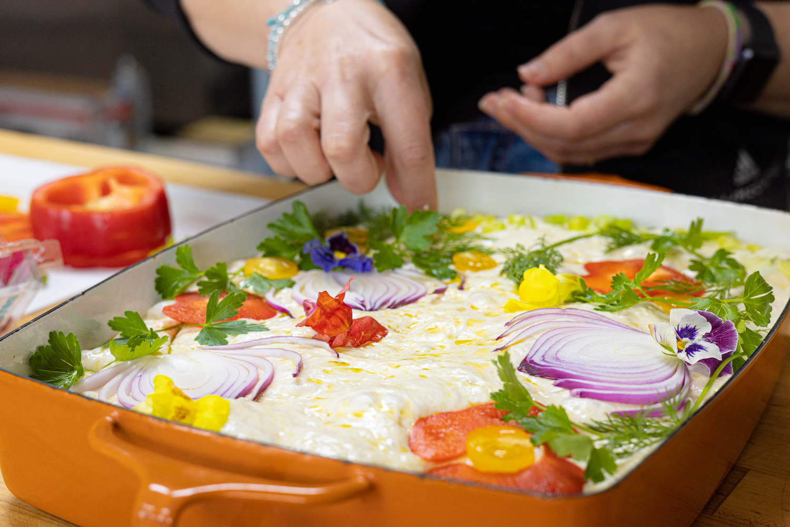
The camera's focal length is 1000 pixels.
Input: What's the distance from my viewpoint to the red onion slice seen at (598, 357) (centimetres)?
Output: 45.4 cm.
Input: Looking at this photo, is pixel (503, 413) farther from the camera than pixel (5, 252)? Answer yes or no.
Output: No
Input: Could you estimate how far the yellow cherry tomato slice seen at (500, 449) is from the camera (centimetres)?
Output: 39.9 cm or so.
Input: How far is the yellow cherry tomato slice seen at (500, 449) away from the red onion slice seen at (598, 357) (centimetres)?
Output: My estimate is 8.1 cm.
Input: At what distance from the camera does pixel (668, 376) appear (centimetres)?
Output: About 44.2 cm from the camera.
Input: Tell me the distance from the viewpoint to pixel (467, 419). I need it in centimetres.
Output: About 42.6 cm from the camera.
